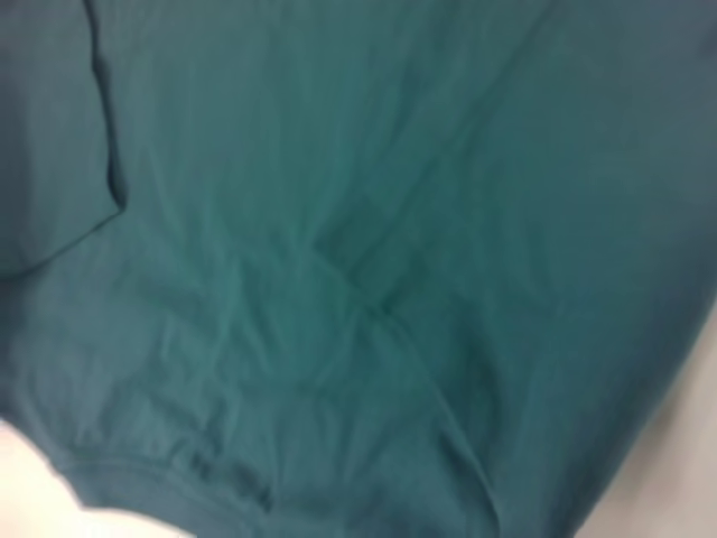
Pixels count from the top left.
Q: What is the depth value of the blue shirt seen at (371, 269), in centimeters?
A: Roughly 27.2 centimeters.
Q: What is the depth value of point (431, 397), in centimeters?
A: Roughly 25.0 centimeters.
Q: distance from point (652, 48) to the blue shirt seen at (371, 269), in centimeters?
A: Roughly 12.5 centimeters.
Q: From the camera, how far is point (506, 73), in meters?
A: Roughly 0.248 meters.
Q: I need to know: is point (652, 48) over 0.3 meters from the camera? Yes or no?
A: No.
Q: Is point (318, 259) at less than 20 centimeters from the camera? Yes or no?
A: No.
